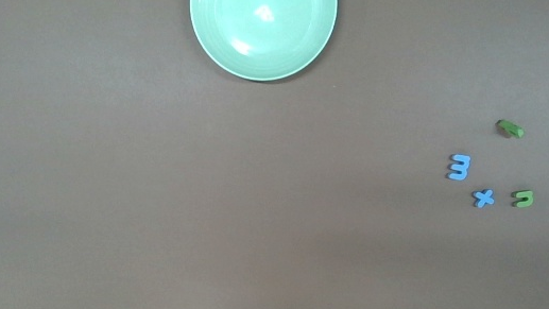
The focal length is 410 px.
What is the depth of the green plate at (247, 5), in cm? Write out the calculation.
Real size ≈ 19.8 cm
Opposite edges: (190, 5), (337, 5)
Apparent size = 337 − 190 = 147 px
Distance = focal length × real size / apparent size = 410 × 19.8 / 147 = 55.2 cm
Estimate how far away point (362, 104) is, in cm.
59.4
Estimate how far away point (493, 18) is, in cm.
57.1
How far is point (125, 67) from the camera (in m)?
0.59
